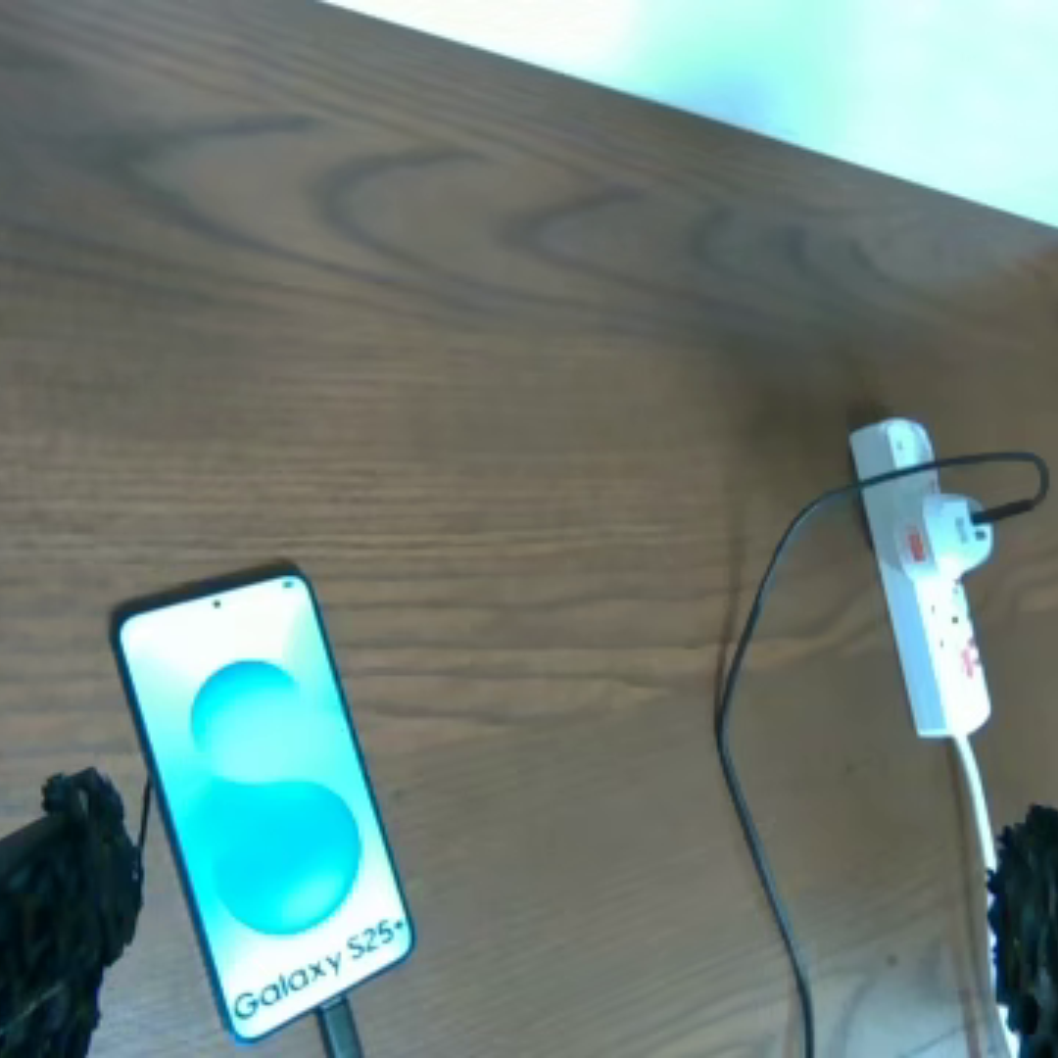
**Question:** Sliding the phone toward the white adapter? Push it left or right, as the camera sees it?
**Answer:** right

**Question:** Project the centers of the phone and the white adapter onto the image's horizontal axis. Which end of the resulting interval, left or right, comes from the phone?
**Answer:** left

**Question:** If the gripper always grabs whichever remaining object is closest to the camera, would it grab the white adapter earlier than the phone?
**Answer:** no

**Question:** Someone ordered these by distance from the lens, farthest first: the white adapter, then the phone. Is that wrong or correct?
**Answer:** correct

